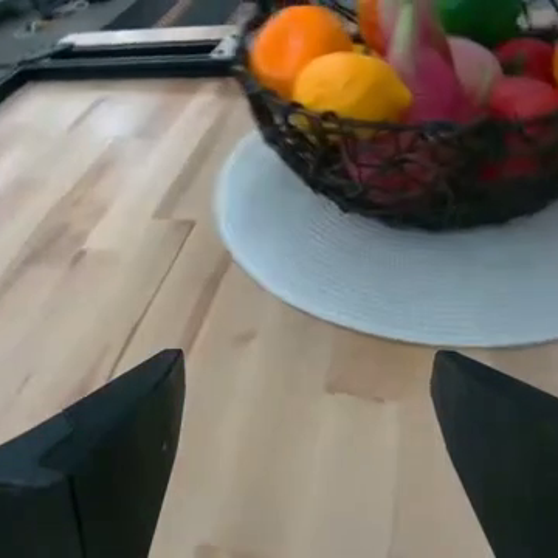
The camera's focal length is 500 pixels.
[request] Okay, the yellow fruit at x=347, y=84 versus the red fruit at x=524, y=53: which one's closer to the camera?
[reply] yellow fruit
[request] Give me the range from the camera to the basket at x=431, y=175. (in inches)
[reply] 11.9
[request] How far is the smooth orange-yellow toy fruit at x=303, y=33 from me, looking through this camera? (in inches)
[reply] 12.6
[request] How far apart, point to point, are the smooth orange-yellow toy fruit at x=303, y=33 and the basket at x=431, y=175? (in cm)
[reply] 12.4
